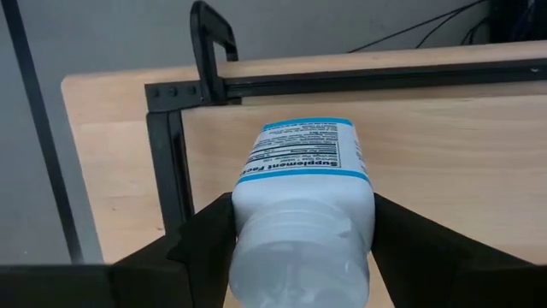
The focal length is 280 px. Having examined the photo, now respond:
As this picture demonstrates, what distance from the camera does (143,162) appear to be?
313 mm

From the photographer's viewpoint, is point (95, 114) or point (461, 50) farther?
point (95, 114)

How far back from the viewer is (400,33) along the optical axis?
94.8cm

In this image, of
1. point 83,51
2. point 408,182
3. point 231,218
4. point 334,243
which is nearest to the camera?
point 334,243

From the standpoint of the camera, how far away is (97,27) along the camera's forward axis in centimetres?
104.0

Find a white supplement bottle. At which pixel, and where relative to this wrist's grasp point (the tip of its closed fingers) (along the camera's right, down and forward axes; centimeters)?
(301,192), offset (-0.3, -0.9, -3.2)

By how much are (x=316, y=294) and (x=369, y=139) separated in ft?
0.810

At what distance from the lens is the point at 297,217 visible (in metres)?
0.071

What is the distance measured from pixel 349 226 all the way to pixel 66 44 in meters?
1.384

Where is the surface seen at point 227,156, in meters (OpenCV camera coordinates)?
(-0.052, 0.000, 0.304)

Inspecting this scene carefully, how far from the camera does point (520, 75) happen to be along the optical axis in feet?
0.856

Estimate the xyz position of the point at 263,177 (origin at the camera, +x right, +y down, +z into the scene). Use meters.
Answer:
(-0.004, 0.006, 0.087)

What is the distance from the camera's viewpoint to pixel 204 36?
26.3cm

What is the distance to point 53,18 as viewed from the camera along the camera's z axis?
105.5cm

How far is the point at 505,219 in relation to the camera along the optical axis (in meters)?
0.305

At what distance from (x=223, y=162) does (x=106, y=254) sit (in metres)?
0.216

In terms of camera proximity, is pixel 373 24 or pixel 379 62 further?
pixel 373 24

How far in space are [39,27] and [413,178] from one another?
55.91 inches
